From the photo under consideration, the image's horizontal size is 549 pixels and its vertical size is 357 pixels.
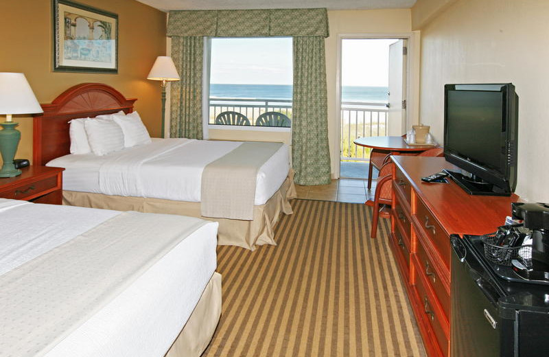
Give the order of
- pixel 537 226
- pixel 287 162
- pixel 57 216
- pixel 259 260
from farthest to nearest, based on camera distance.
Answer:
pixel 287 162
pixel 259 260
pixel 57 216
pixel 537 226

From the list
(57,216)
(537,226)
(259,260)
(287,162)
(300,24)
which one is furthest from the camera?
(300,24)

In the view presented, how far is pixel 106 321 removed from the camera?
1272mm

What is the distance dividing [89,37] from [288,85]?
3057 millimetres

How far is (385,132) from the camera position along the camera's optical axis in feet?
26.6

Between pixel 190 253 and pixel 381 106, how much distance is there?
27.9 ft

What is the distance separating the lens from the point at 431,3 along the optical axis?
15.3 ft

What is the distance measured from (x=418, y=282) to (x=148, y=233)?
158 cm

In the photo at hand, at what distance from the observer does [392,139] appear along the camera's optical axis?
536 cm

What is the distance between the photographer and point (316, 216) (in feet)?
15.4

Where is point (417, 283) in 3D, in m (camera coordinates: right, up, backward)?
(0.85, -0.62, -2.59)

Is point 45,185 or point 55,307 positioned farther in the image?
point 45,185

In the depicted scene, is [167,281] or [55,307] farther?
[167,281]

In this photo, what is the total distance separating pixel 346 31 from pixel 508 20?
357 cm

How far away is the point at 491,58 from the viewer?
311 cm

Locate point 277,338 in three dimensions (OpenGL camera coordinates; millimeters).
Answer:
(17, -870, -2363)

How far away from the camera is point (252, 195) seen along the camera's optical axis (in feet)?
11.9

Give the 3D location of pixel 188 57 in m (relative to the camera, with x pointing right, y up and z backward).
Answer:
(-1.29, 1.81, -6.47)

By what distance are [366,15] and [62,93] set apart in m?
4.11

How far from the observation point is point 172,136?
263 inches

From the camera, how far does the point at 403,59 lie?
6.17m

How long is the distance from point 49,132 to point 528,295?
13.7 feet

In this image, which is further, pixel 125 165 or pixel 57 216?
pixel 125 165
